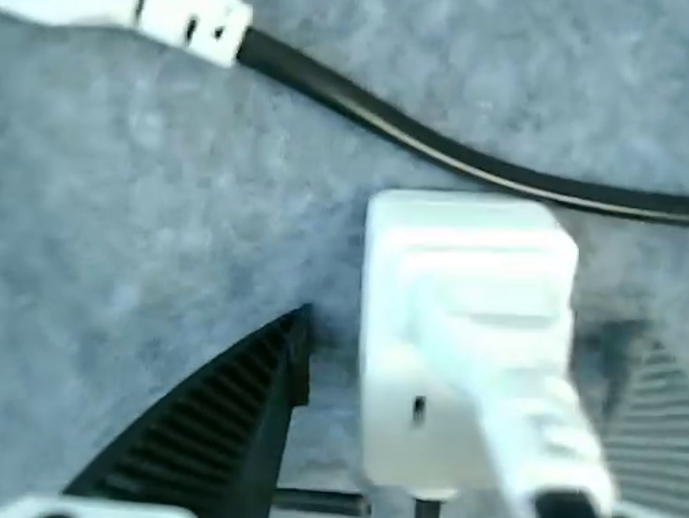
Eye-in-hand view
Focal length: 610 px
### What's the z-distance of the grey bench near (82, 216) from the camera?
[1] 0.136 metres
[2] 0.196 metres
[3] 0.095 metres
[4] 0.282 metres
[1] 0.136 metres

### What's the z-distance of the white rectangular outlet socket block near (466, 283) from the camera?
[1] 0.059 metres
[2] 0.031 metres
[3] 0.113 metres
[3] 0.113 metres

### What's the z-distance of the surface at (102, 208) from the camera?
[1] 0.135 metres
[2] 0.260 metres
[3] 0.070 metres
[1] 0.135 metres

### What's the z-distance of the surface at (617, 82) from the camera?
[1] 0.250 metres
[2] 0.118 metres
[2] 0.118 metres

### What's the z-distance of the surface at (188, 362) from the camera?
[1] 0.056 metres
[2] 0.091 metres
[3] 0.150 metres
[3] 0.150 metres

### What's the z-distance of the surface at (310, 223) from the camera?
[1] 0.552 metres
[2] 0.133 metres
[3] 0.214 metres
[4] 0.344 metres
[2] 0.133 metres

